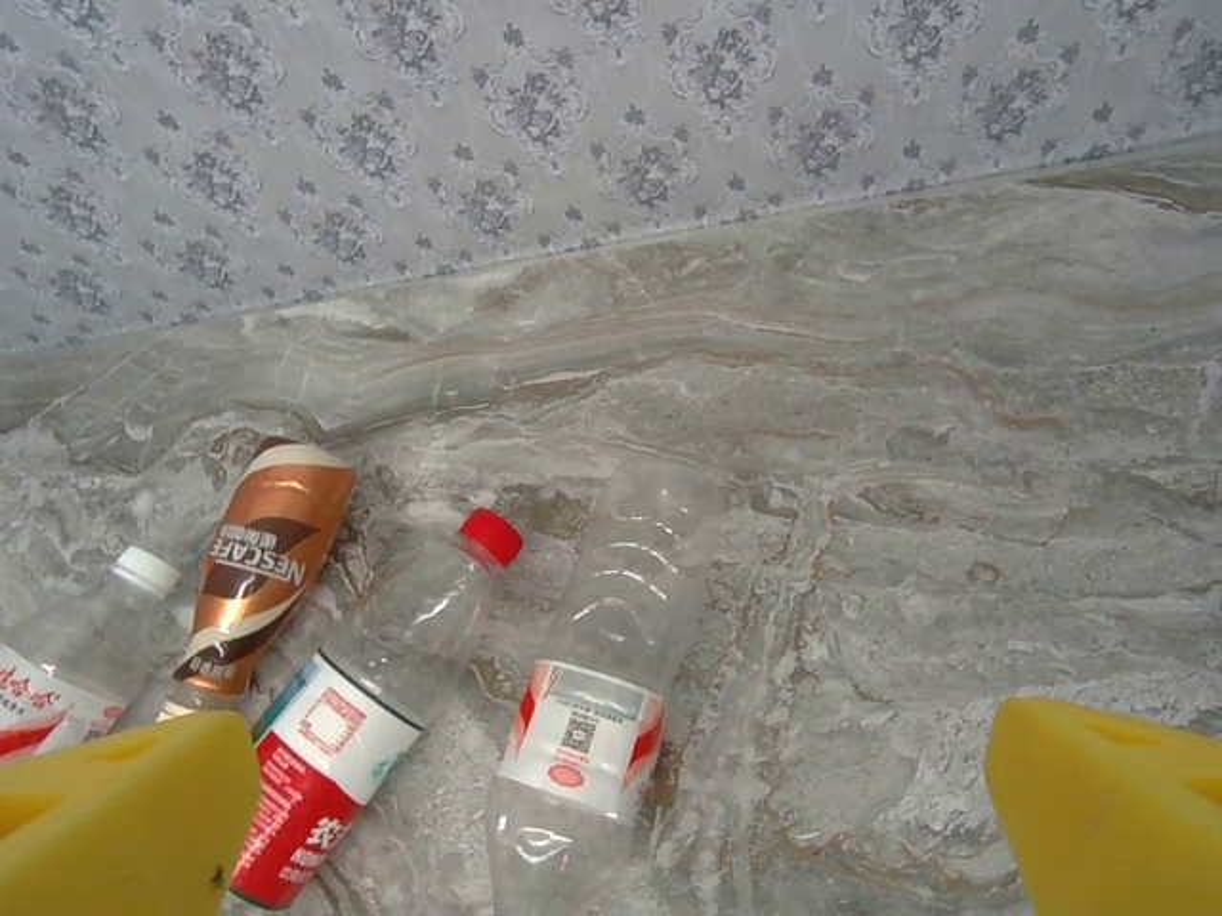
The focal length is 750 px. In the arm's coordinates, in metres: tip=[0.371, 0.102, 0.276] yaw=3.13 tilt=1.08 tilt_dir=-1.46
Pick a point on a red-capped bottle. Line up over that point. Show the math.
Red-capped bottle: at (459, 592)
Spot straight below the gripper: (774, 906)
Gap right in the picture: about -0.139 m
Gap up in the picture: about 0.143 m
Picture right, in the arm's axes = (cos(yaw), sin(yaw)) = (cos(3.13), sin(3.13)) = (-1.000, 0.012)
Picture up, in the arm's axes = (-sin(yaw), cos(yaw)) = (-0.012, -1.000)
Move = gap right * picture right + gap up * picture up = -0.139 * (-1.000, 0.012) + 0.143 * (-0.012, -1.000) = (0.137, -0.145) m
New position = tip + move = (0.371, 0.102) + (0.137, -0.145) = (0.508, -0.043) m
Distance to move = sqrt(0.137^2 + (-0.145)^2) = 0.199 m
Already lined up (within 0.02 m)? 0.199 >= 0.02, so no
